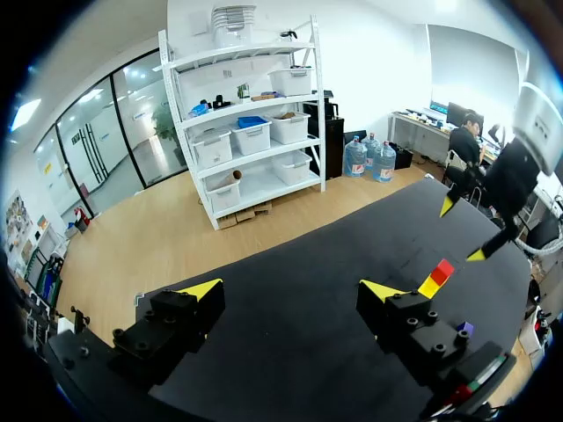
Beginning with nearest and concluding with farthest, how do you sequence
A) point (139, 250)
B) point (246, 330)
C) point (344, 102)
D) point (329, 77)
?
point (246, 330)
point (139, 250)
point (329, 77)
point (344, 102)

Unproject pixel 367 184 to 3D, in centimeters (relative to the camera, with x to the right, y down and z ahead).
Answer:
(83.1, -33.1, 185.7)

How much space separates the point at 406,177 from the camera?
6.212ft

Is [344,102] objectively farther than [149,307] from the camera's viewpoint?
Yes

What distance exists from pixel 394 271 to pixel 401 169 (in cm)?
220.3

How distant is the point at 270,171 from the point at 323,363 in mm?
1796

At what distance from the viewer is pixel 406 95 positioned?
1907mm

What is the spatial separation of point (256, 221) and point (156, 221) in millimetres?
1189

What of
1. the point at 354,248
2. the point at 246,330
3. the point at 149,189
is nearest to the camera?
the point at 246,330

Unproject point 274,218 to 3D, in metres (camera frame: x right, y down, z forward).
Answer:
(-0.129, 0.030, 1.584)

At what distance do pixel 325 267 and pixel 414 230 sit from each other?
289 mm

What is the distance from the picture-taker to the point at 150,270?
46.62 inches

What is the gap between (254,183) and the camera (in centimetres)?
174.4

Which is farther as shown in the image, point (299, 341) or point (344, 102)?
point (344, 102)

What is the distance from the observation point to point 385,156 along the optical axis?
1689 millimetres

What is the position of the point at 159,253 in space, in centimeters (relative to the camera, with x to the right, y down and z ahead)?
(-116.1, 34.5, 132.9)

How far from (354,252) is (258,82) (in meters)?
1.67

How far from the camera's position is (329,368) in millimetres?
227

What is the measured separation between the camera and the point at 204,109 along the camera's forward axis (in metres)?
1.03

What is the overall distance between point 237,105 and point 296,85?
1.515 feet

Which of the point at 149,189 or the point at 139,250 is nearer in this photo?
the point at 139,250

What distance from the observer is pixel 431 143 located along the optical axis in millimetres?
2020

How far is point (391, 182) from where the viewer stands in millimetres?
1846
